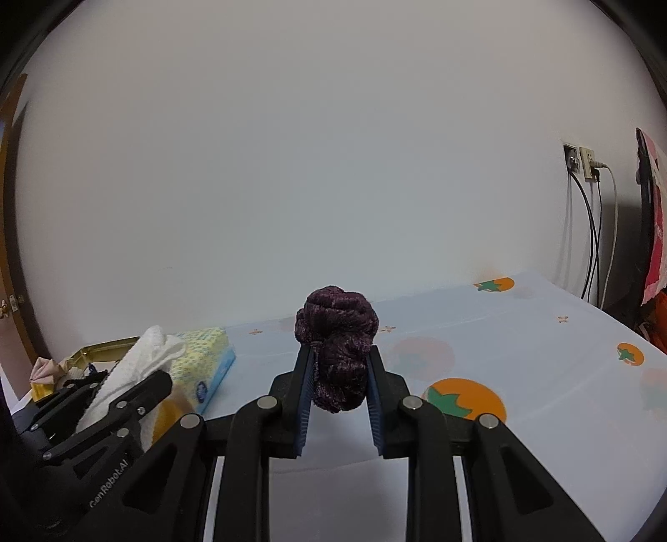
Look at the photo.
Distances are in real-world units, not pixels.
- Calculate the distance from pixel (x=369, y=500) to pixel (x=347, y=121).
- 45.7 cm
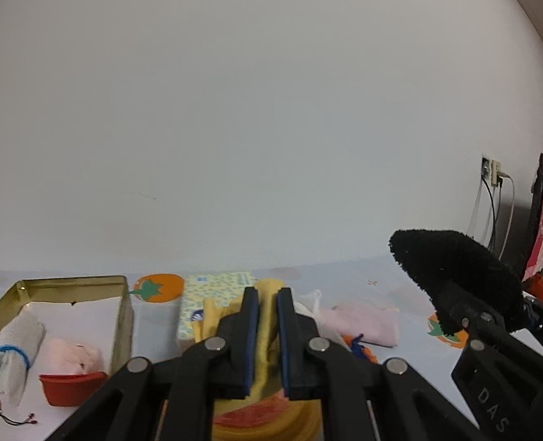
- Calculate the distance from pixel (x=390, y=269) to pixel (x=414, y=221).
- 15.4 cm
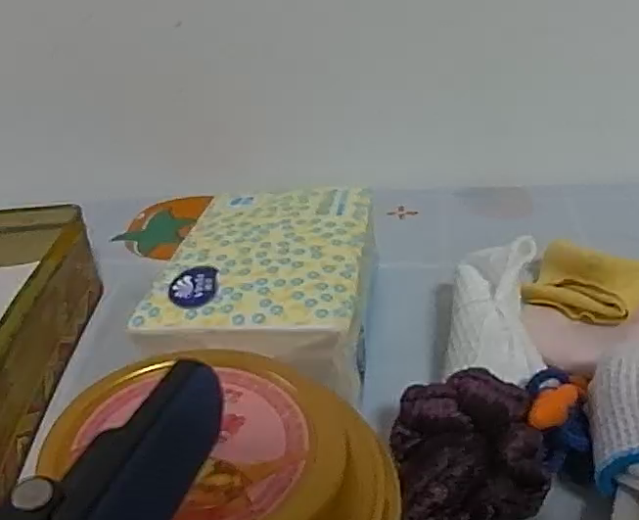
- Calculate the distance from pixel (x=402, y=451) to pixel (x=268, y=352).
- 6.0 cm
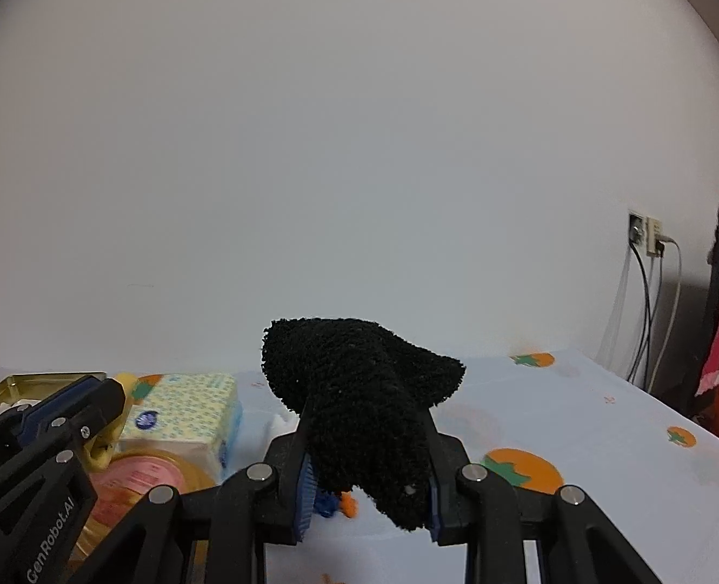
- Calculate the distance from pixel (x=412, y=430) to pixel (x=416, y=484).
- 1.5 cm
